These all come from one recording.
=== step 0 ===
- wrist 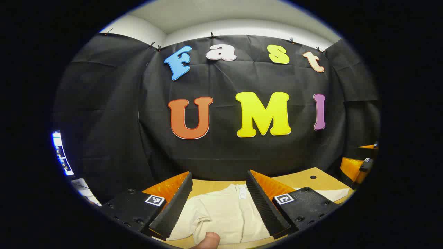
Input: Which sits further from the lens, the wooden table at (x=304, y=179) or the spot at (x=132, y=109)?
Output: The spot at (x=132, y=109)
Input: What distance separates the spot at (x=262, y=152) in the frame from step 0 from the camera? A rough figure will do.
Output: About 622 millimetres
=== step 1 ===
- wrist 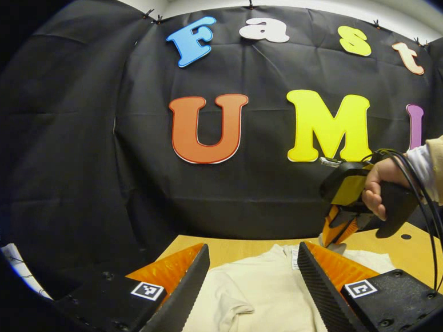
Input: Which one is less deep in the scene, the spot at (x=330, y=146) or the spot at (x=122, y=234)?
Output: The spot at (x=330, y=146)
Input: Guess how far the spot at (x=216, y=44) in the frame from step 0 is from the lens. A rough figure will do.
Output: About 656 millimetres
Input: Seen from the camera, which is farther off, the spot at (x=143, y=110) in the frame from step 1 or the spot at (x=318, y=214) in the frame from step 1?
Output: The spot at (x=143, y=110) in the frame from step 1
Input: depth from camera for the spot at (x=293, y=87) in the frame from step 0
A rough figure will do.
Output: About 583 millimetres
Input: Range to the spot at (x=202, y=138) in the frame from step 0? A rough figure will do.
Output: About 672 millimetres
